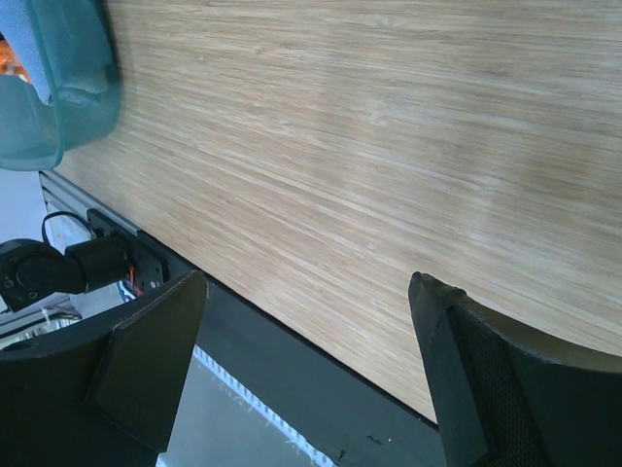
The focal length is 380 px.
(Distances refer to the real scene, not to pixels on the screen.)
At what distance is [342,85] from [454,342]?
0.17 m

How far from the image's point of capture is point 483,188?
19.4 centimetres

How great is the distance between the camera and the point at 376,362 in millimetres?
277

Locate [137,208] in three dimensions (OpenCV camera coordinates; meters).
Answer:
(-0.212, -0.030, 0.458)

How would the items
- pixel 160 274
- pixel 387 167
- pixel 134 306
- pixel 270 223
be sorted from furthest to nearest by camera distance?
pixel 160 274 > pixel 270 223 > pixel 387 167 > pixel 134 306

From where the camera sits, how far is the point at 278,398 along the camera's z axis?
0.37 meters

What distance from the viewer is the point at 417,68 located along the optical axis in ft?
0.65

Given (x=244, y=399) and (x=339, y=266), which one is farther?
(x=244, y=399)

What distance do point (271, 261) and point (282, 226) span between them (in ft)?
0.12

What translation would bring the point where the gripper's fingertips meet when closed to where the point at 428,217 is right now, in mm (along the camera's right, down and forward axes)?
(69, -27, 69)

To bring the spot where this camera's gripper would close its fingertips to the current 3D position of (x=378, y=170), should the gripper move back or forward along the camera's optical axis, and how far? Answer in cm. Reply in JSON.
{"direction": "forward", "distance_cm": 8.1}

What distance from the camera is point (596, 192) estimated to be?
0.537 ft

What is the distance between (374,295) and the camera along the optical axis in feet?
0.85

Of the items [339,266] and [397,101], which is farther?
[339,266]

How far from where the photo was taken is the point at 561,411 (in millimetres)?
60

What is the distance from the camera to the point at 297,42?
9.45 inches

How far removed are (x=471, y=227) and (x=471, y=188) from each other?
0.02m

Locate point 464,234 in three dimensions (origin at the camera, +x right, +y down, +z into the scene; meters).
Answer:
(0.083, 0.001, 0.208)

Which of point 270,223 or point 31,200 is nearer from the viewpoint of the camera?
point 270,223

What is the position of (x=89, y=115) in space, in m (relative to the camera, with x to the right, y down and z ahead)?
(-0.223, -0.118, 0.377)

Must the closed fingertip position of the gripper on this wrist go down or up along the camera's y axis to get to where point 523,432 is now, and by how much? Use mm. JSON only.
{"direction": "down", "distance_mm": 20}

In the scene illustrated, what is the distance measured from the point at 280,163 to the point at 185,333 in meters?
0.18

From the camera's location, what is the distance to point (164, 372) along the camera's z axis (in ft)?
0.36

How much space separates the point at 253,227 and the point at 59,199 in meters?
0.49

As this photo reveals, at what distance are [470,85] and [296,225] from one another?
0.15 metres

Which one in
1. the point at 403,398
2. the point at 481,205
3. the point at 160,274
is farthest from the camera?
the point at 160,274

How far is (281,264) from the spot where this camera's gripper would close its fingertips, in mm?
167
